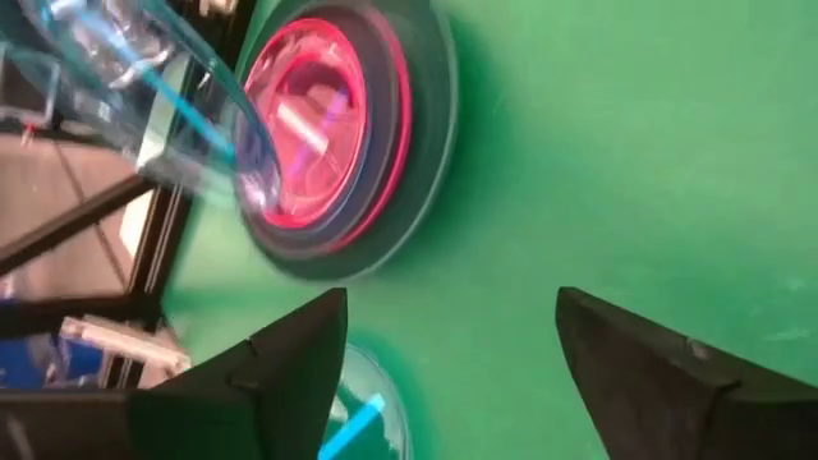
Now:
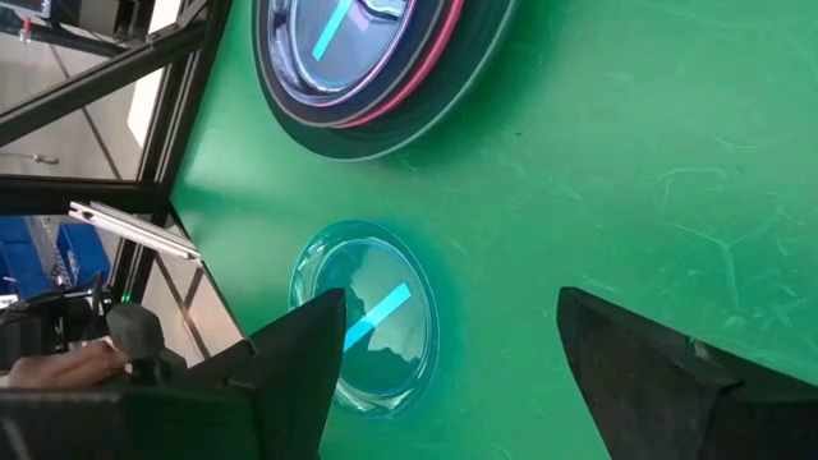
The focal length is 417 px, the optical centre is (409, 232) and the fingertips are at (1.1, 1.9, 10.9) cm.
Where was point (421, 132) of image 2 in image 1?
[388, 255]
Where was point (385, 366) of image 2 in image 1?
out of view
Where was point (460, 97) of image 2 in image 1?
[421, 217]
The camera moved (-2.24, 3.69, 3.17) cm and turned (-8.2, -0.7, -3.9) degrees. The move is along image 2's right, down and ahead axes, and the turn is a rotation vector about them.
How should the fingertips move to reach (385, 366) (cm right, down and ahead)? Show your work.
Same point in image 1: out of view, so can't triangulate
Estimated depth ≈ 32.0 cm
Right of the camera = (x − centre x) × depth / focal length = (385 − 409) × 32.0 / 417 = -1.8 cm
Down from the camera = (y − centre y) × depth / focal length = (366 − 232) × 32.0 / 417 = 10.3 cm
From the fingertips = (right, down, depth) − fingertips = (-1.8, 10.3, 32.0) − (1.1, 1.9, 10.9) = (-2.9, 8.4, 21.1) cm
Between the fingers? no
